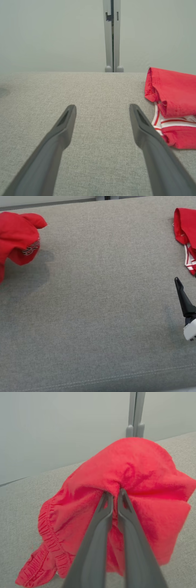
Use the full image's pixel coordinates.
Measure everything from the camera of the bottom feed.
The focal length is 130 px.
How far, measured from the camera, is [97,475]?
106 mm

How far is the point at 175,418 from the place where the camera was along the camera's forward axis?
27.79 inches

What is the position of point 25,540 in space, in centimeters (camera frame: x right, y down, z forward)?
(-13.8, 9.7, 26.8)

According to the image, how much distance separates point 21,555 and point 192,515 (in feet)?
1.096

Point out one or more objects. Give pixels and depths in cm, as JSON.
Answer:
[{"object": "cloth", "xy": [132, 473], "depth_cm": 10.5}]

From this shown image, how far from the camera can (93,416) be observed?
0.594 metres

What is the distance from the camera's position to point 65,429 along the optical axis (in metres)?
0.609

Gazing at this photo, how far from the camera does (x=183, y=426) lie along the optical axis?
0.772 metres

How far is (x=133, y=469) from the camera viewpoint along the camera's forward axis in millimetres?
105

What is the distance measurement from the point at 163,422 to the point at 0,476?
0.925m

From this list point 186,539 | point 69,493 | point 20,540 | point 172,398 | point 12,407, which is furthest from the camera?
point 172,398

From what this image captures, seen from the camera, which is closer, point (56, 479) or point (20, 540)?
point (20, 540)

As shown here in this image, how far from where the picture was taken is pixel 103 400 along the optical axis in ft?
1.805

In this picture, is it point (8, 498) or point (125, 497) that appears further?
point (8, 498)

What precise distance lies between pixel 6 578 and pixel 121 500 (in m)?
0.269

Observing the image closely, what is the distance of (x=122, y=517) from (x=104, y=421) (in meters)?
0.648

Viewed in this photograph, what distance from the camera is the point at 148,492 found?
4.31 inches

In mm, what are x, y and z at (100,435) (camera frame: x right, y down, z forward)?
(13, -282, 679)
